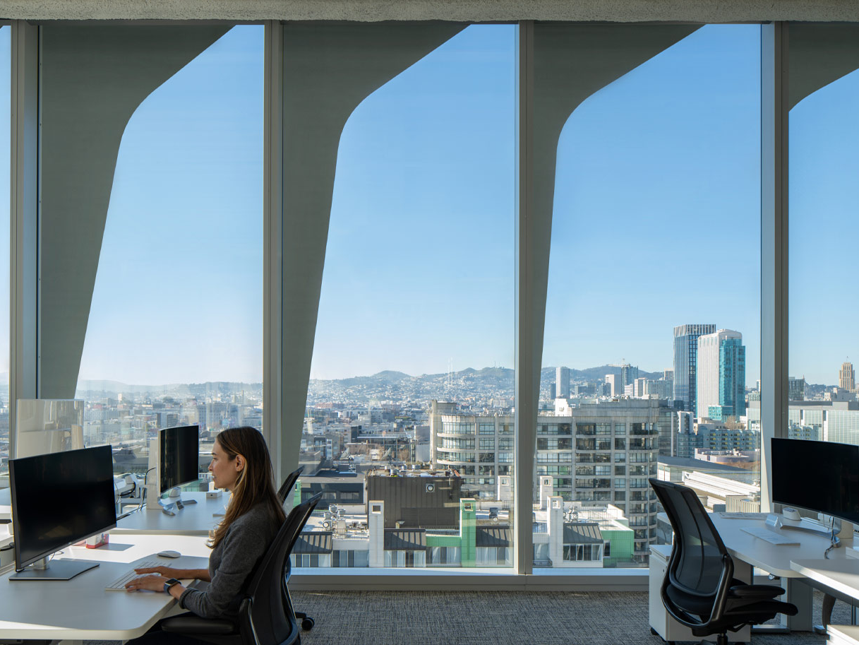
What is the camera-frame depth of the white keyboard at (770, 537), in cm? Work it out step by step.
Edge pixels: (747, 527), (795, 545)
Real span parallel to the image plane ~ 26.8 cm
Apparent span = sqrt((795 - 747)**2 + (545 - 527)**2) = 51 px
Focal length ~ 630 px
Depth = focal length * real span / apparent span = 630 * 26.8 / 51 = 331.1 cm
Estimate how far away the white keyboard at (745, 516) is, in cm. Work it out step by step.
Edge pixels: (719, 515), (767, 516)
Real span parallel to the image plane ~ 29.0 cm
Apparent span = sqrt((767 - 719)**2 + (516 - 515)**2) = 48 px
Depth = focal length * real span / apparent span = 630 * 29.0 / 48 = 380.6 cm
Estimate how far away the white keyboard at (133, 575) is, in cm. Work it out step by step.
Edge pixels: (105, 589), (155, 555)
Real span parallel to the image plane ~ 22.4 cm
Apparent span = sqrt((155 - 105)**2 + (589 - 555)**2) = 60 px
Depth = focal length * real span / apparent span = 630 * 22.4 / 60 = 235.2 cm
